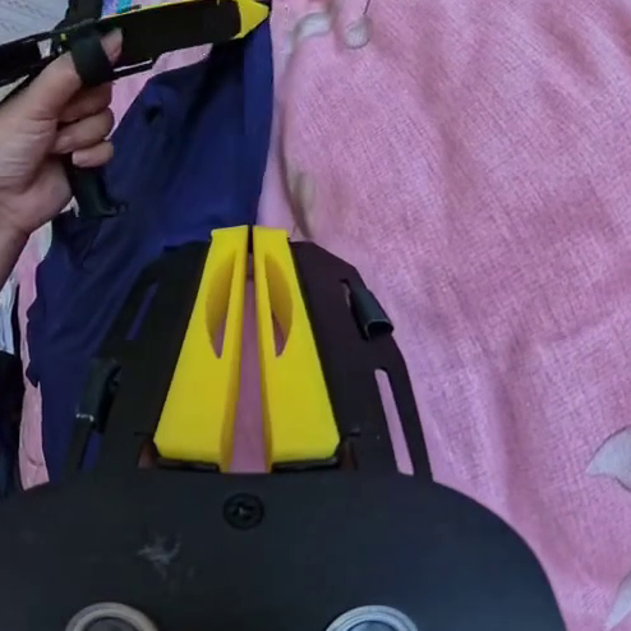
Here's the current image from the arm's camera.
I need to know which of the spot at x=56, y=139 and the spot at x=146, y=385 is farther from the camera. The spot at x=56, y=139.
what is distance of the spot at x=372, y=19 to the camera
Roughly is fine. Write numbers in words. Six inches.
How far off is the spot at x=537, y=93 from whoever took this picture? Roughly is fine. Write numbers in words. Four inches.
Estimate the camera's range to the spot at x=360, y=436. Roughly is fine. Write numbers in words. Three inches.
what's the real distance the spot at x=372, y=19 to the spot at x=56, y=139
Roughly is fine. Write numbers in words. Eight inches.
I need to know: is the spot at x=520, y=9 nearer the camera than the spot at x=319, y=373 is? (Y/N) N.
